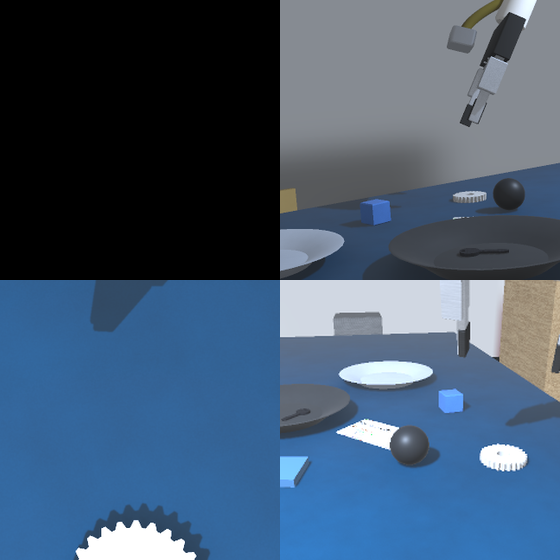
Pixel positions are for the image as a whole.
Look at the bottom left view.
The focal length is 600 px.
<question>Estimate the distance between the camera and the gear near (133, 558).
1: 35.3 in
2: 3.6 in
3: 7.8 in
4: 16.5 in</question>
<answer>3</answer>
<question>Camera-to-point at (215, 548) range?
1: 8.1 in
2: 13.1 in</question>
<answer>1</answer>
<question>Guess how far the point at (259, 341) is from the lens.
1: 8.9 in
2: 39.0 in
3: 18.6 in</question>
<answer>1</answer>
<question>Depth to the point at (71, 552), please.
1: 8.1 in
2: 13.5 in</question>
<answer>1</answer>
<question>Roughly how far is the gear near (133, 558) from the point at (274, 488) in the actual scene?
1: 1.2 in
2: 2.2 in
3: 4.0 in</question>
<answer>2</answer>
